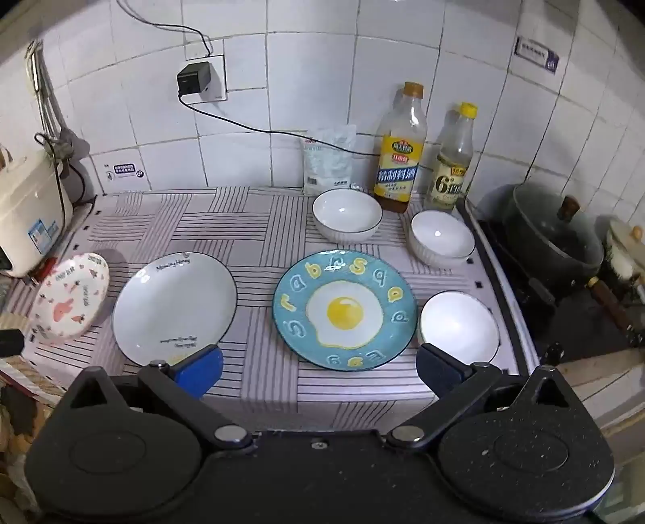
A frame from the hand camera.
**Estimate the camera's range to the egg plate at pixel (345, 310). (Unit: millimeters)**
427 millimeters

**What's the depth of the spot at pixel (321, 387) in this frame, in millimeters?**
364 millimeters

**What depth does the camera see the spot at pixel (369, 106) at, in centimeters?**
48.7 centimeters

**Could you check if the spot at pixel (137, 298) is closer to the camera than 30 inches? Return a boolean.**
True

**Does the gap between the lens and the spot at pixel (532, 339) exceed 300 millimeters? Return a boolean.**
True

